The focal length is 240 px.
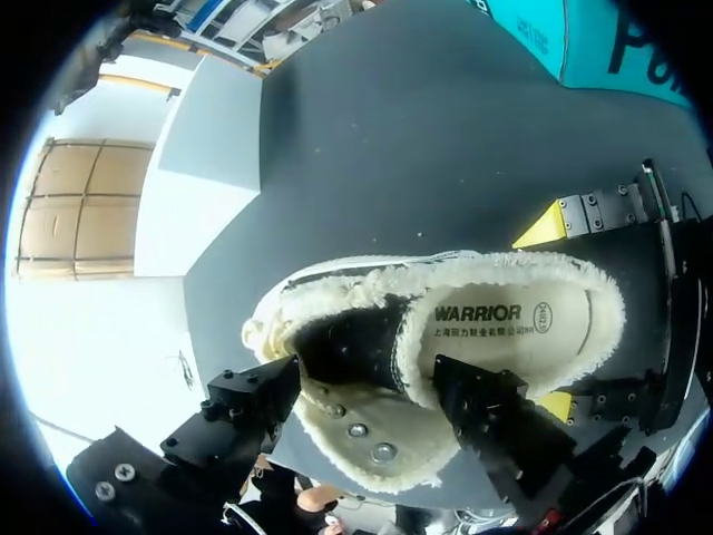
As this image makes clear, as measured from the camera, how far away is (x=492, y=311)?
11.2cm

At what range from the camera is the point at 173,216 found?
22.3cm

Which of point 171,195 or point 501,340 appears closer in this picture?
point 501,340

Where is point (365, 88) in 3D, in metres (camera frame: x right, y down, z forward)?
(0.002, -0.192, 0.186)

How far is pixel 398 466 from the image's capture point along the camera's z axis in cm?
7.3

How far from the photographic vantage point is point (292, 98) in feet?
0.810

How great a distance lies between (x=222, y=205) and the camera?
256mm

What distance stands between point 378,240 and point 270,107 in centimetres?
29.6

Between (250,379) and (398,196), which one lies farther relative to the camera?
(398,196)

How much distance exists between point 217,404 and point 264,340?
0.202ft

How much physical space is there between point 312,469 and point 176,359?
47.82 inches

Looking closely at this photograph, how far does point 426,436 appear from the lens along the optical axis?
0.282 ft

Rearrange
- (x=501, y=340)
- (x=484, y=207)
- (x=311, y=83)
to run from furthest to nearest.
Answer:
(x=311, y=83), (x=484, y=207), (x=501, y=340)

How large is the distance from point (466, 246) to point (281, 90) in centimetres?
35.2

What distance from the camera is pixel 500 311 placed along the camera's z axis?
110 mm

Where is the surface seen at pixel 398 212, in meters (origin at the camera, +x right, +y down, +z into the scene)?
(0.026, -0.048, 0.172)

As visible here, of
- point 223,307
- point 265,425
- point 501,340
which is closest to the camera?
point 265,425

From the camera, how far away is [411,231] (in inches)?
6.56

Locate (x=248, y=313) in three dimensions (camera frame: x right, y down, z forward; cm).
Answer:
(-15.1, 5.0, 28.1)

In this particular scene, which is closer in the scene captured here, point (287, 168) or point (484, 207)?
point (484, 207)

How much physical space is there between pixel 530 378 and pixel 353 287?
0.105 meters

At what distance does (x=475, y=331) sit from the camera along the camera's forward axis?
0.383ft

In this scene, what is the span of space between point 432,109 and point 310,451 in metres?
0.387
